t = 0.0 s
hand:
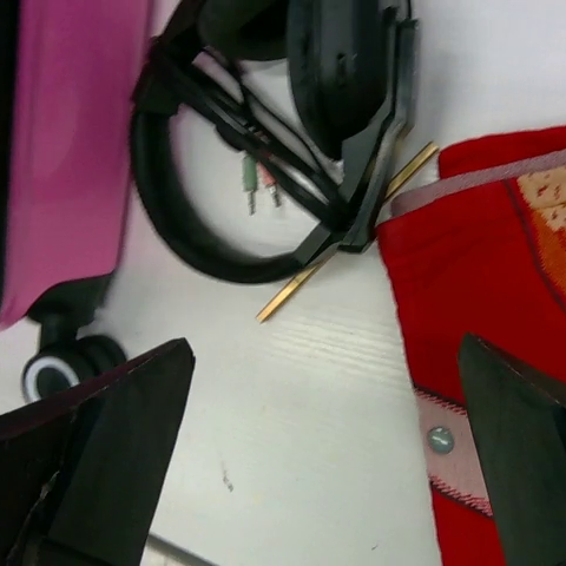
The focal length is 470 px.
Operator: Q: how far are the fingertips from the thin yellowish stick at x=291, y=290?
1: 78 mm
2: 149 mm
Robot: 2
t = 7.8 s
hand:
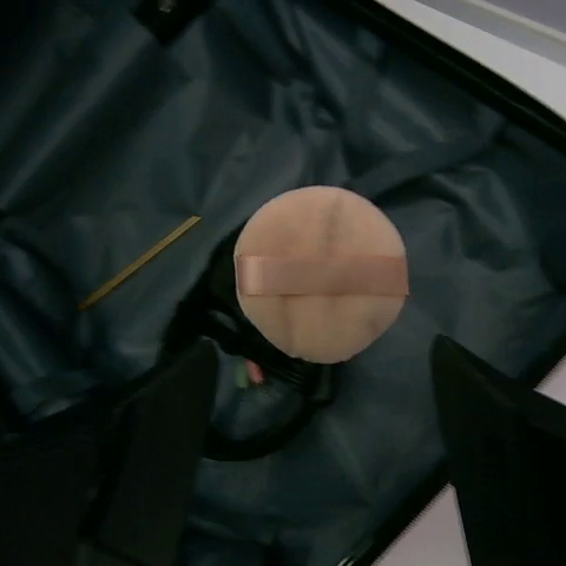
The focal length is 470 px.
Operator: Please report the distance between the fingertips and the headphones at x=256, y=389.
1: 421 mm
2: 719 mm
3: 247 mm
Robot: 3
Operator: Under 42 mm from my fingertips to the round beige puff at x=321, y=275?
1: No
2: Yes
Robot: 2
